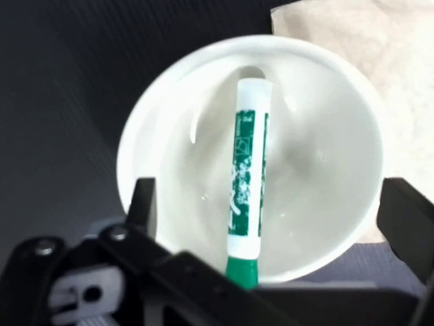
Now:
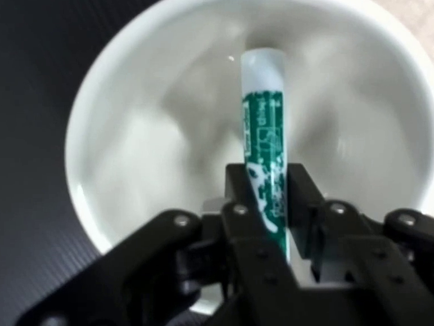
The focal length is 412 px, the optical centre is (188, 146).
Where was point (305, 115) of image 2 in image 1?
[292, 129]
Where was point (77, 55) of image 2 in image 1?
[114, 84]
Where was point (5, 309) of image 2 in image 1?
hidden
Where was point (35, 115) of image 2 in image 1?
[78, 131]
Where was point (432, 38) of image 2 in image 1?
[387, 69]
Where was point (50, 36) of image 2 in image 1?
[93, 70]
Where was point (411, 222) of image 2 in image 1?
on the gripper
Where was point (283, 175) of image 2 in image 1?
moved
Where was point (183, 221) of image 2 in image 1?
on the gripper
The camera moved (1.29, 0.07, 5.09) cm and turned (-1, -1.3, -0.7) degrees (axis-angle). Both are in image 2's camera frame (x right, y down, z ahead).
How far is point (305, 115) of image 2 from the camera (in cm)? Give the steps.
Same point in image 1: (292, 129)
Lens distortion: small
Without the rotation = (292, 129) rotated by (1, 1.3, 0.7) degrees = (302, 123)
Parallax in y = 123 - 115 = 8 px, too small to triangulate
Estimated depth ≈ 18.5 cm
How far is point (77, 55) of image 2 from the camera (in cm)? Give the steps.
Same point in image 1: (114, 84)
Lens distortion: small
Without the rotation = (114, 84) rotated by (1, 1.3, 0.7) degrees = (124, 76)
Parallax in x = 124 - 77 = 47 px
Pixels from centre = 124 - 188 = -64 px
Depth = (focal length × move right - pixels from centre × move ahead) / parallax = (412 × 1.29 - (-64) × 5.09) / 47 = (531.48 - (-325.76)) / 47 = 857.24 / 47 = 18.2 cm
